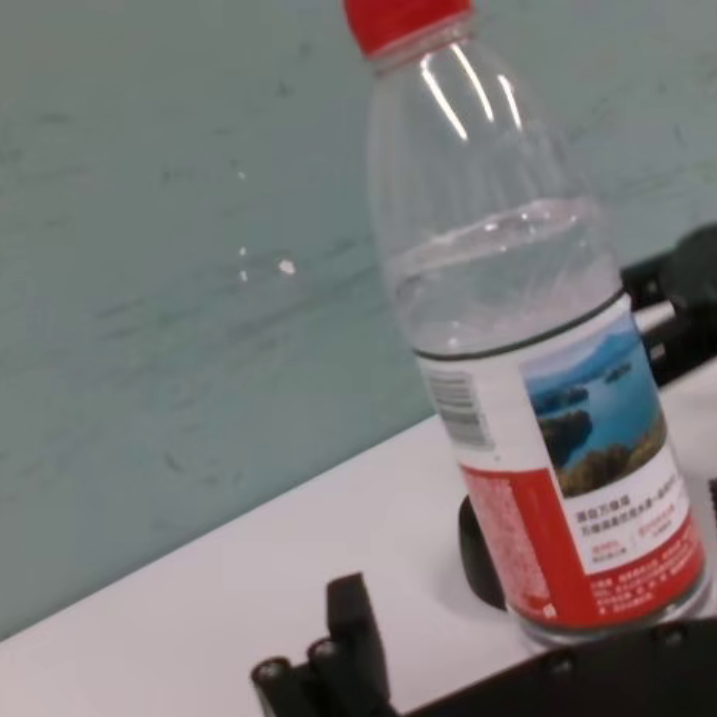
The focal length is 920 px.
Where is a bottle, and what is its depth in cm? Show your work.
Location: (511, 303)
Edges: (409, 343), (618, 275)
Span in the image = √((618 - 409)² + (343 - 275)²) = 220 px
Real span ≈ 5.9 cm
Distance from the camera = focal length × real span / span in the image = 920 × 5.9 / 220 = 24.7 cm
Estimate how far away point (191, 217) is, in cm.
50.9
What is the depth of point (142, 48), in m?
0.486
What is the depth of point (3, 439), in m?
0.486
